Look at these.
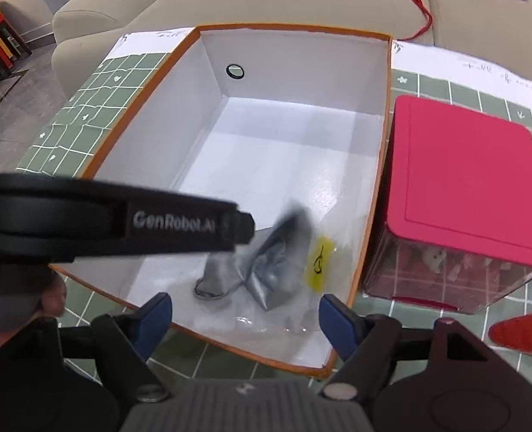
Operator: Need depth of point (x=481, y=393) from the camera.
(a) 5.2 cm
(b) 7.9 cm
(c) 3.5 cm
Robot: a
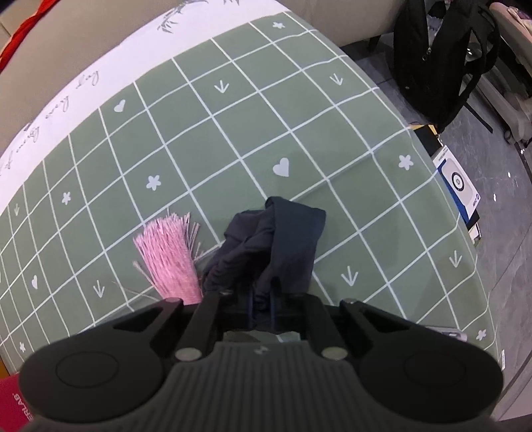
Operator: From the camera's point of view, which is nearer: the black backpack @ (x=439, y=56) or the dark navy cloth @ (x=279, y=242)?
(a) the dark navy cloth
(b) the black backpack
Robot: a
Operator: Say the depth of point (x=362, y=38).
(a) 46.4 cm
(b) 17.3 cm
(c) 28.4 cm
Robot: a
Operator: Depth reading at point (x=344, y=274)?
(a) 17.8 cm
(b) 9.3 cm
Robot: a
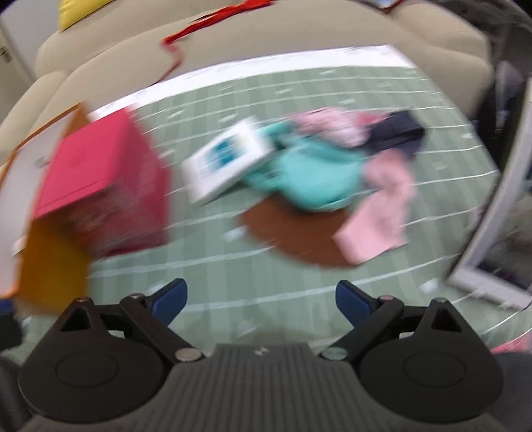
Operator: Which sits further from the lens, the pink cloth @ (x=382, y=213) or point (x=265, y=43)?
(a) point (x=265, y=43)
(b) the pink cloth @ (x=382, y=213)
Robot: a
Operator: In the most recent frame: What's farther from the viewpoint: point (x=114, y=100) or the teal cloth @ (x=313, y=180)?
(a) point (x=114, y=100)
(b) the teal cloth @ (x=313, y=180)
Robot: a
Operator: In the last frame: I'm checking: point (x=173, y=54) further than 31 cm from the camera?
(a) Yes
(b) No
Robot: a
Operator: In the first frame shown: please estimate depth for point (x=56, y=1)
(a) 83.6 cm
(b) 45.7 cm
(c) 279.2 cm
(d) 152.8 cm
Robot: d
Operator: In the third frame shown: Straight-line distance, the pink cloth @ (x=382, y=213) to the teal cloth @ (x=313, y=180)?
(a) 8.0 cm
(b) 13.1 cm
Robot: a
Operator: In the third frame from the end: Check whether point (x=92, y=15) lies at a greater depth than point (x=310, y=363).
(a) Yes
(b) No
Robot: a
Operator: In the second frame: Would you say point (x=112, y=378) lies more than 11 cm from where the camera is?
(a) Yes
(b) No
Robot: b
